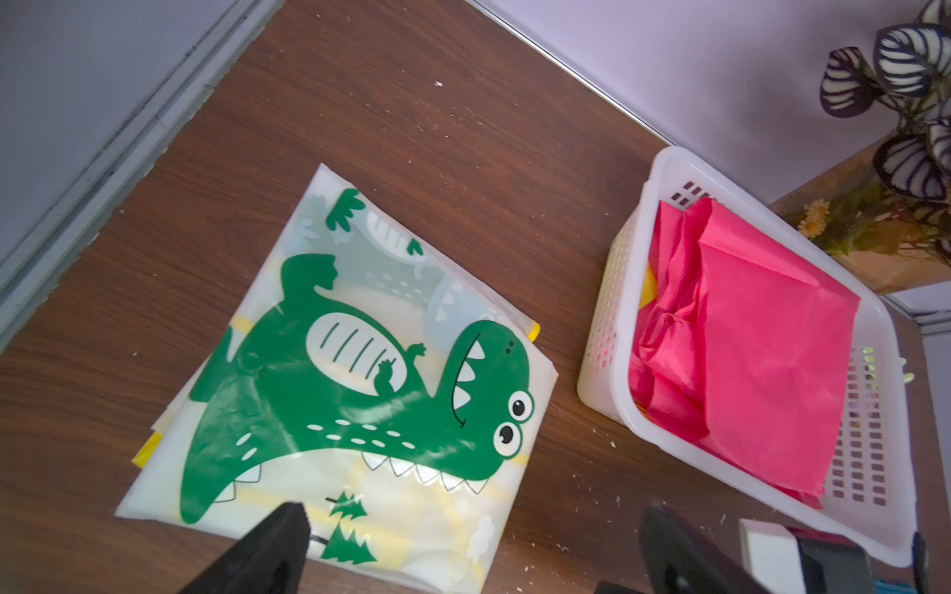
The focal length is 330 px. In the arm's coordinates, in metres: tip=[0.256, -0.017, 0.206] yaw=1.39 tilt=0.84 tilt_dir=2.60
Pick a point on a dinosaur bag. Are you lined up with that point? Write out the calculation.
Dinosaur bag: at (364, 401)
Spot straight below the gripper: (397, 465)
Gap right in the picture ≈ -0.025 m
Gap up in the picture ≈ 0.038 m
Picture right, in the arm's axes = (cos(yaw), sin(yaw)) = (cos(1.39), sin(1.39)) = (0.180, 0.984)
Picture up, in the arm's axes = (-sin(yaw), cos(yaw)) = (-0.984, 0.180)
Move = gap right × picture right + gap up × picture up = -0.025 × (0.180, 0.984) + 0.038 × (-0.984, 0.180) = (-0.042, -0.018) m
New position = tip + move = (0.256, -0.017) + (-0.042, -0.018) = (0.214, -0.035) m
Distance to move = √((-0.042)² + (-0.018)²) = 0.046 m
Lined up (within 0.02 m)? 0.046 ≥ 0.02, so no
